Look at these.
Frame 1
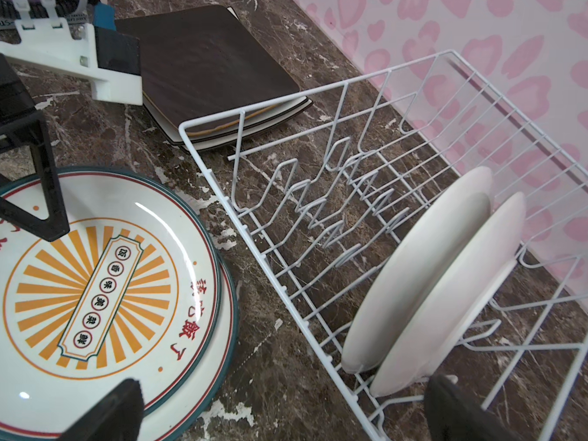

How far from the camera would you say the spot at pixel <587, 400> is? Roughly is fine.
369 mm
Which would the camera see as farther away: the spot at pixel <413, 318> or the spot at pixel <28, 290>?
the spot at pixel <28, 290>
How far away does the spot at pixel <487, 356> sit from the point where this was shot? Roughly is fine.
356 mm
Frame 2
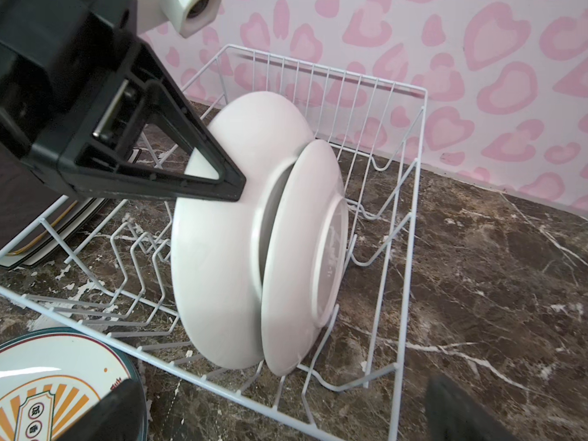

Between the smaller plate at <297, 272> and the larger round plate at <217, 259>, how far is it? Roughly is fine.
51 mm
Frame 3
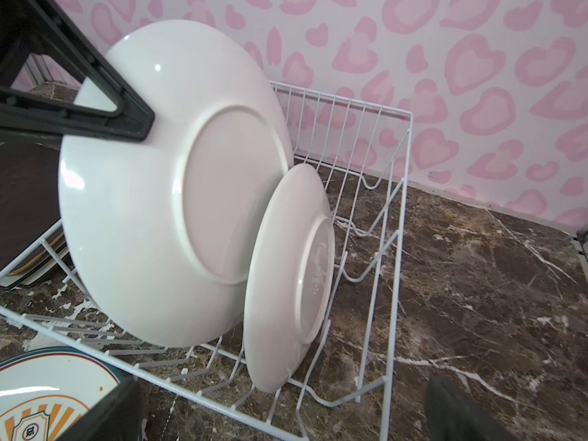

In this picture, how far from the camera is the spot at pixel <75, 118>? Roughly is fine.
119 mm
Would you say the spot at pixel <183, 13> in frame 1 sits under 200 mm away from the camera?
no
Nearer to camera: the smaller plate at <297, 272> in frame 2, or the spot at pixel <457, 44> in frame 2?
the smaller plate at <297, 272> in frame 2
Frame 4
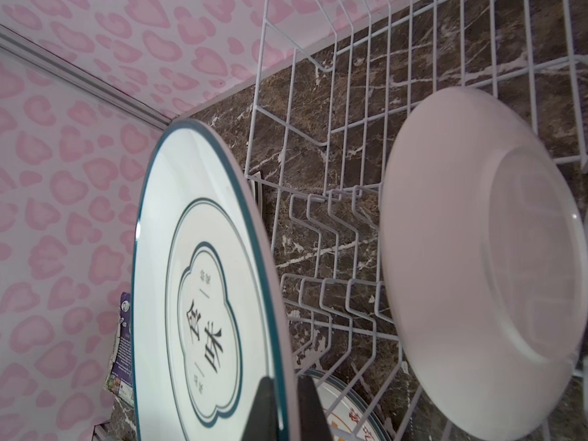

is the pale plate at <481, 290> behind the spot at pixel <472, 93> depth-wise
no
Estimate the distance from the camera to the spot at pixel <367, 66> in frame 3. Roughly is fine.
476 mm
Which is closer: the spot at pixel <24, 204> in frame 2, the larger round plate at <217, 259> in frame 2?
the larger round plate at <217, 259> in frame 2
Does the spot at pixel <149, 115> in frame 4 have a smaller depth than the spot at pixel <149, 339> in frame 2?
no
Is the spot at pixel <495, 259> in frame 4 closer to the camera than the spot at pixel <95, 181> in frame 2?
no
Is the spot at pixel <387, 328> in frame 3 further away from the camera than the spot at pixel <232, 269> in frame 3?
yes
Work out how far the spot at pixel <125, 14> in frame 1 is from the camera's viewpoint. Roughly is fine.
456 mm
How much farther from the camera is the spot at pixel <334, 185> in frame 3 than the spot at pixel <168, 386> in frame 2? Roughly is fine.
241 mm
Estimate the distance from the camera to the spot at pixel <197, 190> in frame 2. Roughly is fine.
148 mm
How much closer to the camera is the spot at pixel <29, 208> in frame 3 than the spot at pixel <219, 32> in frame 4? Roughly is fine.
133 mm
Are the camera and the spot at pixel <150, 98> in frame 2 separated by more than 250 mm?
no
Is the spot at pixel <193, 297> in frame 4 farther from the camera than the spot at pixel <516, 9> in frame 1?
no
